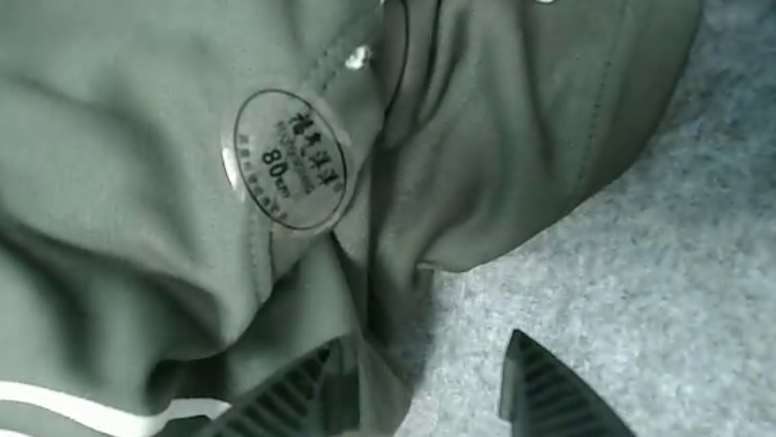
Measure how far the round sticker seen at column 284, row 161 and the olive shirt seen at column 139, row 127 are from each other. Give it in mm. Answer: 29 mm
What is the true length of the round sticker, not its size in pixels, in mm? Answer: 34 mm
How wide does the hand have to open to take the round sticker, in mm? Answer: 21 mm
